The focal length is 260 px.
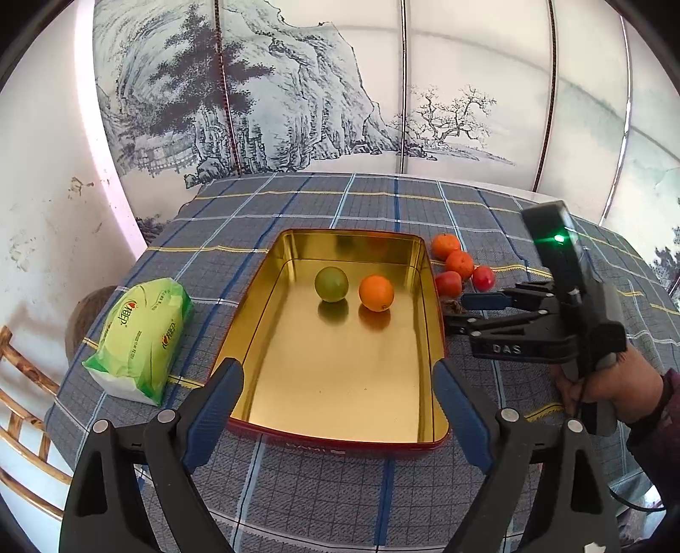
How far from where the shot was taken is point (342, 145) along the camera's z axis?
0.69 metres

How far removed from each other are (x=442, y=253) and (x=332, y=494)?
0.977ft

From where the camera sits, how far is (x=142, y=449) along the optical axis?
0.05 metres

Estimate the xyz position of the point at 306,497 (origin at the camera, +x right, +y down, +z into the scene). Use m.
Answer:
(-0.024, 0.160, 0.140)

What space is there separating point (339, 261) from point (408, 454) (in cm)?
24.2

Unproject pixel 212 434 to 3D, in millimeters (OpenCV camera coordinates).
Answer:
(-43, 53, 69)

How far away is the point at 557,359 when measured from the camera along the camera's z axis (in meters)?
0.12

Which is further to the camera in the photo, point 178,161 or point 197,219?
point 178,161

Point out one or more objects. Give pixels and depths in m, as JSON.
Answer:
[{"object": "orange", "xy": [376, 293], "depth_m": 0.257}, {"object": "green citrus", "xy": [331, 284], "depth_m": 0.267}]

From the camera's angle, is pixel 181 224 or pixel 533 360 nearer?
pixel 533 360

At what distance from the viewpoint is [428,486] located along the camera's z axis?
0.461 feet

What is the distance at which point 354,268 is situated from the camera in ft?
1.08

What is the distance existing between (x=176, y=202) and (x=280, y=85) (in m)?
0.52

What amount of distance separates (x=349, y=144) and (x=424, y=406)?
27.32 inches

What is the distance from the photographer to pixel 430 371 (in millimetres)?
214

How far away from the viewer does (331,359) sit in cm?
23.4

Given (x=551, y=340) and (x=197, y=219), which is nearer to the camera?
(x=551, y=340)

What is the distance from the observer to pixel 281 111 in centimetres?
60.6
